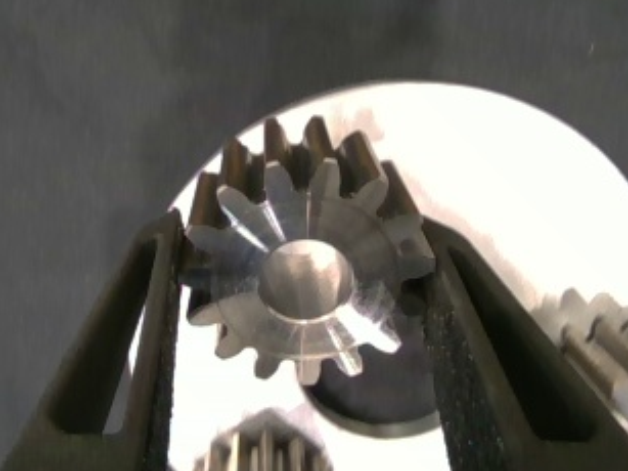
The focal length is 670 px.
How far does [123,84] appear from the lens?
5.99 inches

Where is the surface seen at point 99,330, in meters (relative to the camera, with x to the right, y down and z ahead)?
(-0.030, 0.013, 0.090)

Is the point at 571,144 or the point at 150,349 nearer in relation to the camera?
the point at 150,349

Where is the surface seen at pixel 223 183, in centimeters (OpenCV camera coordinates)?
(-1.5, -0.9, 10.8)

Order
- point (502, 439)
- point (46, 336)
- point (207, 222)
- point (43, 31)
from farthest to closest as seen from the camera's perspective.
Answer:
1. point (46, 336)
2. point (43, 31)
3. point (207, 222)
4. point (502, 439)

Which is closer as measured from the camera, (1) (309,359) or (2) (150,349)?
(2) (150,349)

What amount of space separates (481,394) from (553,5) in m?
0.104

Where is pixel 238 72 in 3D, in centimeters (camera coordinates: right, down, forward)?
(-1.8, -3.8, 15.4)

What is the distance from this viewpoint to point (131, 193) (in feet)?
0.525

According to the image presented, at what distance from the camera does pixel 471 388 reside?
0.093 metres

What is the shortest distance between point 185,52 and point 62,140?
0.036m

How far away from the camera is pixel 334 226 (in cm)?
10.6

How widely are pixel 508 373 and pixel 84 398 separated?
59 millimetres

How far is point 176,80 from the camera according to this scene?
6.03 inches

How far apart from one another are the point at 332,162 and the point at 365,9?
59mm

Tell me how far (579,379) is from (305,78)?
0.307 ft

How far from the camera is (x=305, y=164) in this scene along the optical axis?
116 mm

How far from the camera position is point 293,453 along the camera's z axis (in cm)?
17.3

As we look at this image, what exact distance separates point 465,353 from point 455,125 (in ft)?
0.246

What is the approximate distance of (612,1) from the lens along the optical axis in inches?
6.23

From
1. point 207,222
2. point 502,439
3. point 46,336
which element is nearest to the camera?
point 502,439

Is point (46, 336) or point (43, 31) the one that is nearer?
point (43, 31)

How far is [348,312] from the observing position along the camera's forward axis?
0.111m
